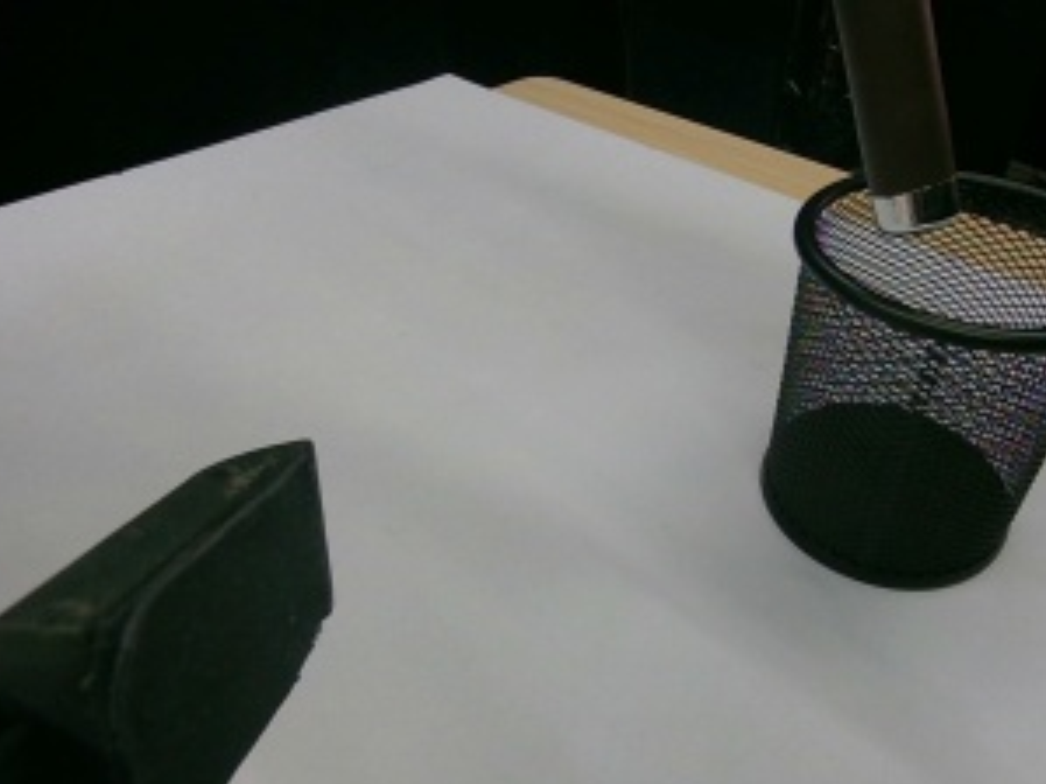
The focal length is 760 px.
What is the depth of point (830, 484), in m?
0.224
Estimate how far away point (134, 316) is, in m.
0.335
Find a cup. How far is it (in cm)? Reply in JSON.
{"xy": [949, 404], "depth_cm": 18.6}
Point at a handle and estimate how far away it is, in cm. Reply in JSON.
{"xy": [900, 96], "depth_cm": 16.2}
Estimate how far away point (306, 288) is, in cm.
35.5
